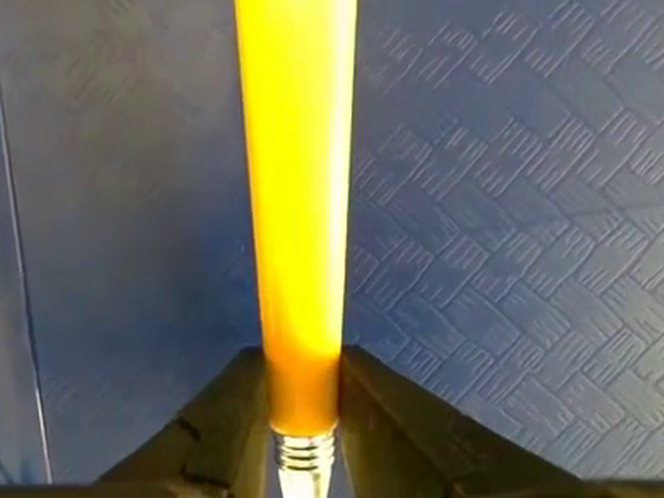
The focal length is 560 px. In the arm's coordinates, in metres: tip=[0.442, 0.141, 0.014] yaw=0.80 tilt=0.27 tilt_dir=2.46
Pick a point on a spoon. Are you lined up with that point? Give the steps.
Spoon: pixel (296, 190)
Where the gripper would land: (308, 366)
Error right in the picture: about -0.004 m
Error up in the picture: about 0.033 m
Picture right, in the arm's axes = (cos(yaw), sin(yaw)) = (cos(0.80), sin(0.80)) = (0.697, 0.717)
Picture up, in the arm's axes = (-sin(yaw), cos(yaw)) = (-0.717, 0.697)
Move = error right * picture right + error up * picture up = -0.004 * (0.697, 0.717) + 0.033 * (-0.717, 0.697) = (-0.026, 0.020) m
Target = tip + move = (0.442, 0.141) + (-0.026, 0.020) = (0.416, 0.161) m
Distance to move = sqrt((-0.026)^2 + 0.020^2) = 0.033 m
Lined up (within 0.02 m)? 0.033 >= 0.02, so no
